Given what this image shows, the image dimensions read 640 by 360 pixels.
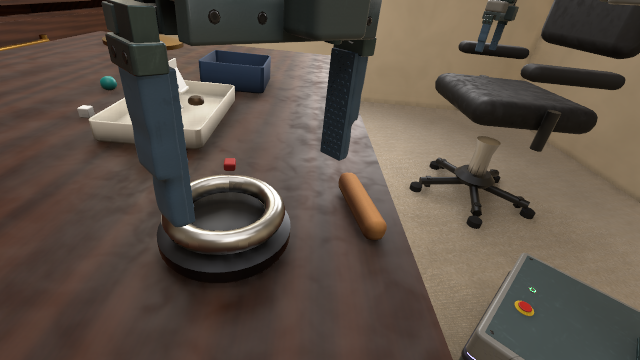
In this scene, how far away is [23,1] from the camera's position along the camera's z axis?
5.471ft

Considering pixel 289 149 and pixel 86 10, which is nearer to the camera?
pixel 289 149

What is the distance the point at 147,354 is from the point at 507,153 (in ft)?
9.087

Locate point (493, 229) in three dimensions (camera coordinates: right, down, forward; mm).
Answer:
(871, 248, 1589)

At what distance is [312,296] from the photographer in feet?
0.787

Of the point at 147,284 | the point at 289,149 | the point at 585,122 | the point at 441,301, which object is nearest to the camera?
the point at 147,284

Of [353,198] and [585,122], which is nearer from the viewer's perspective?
[353,198]

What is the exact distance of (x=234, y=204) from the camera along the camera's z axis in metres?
0.298

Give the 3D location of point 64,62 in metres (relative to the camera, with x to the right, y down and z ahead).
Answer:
(-0.573, -0.263, 0.710)

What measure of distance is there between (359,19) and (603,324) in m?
1.112

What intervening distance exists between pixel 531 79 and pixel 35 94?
1449 mm

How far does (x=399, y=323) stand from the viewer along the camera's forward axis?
22.8 cm

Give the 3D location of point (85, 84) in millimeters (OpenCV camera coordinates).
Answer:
(-443, -180, 598)

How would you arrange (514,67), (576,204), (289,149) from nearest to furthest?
(289,149), (576,204), (514,67)

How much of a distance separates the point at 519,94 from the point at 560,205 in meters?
0.840

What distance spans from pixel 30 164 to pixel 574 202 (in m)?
2.427

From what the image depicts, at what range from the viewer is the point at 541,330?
2.632 feet

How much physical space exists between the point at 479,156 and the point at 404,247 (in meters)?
1.626

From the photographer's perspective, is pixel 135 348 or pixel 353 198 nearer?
pixel 135 348

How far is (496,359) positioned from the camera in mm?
762

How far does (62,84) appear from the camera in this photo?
0.585m

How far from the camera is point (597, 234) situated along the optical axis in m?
1.646

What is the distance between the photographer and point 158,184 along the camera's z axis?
147 mm
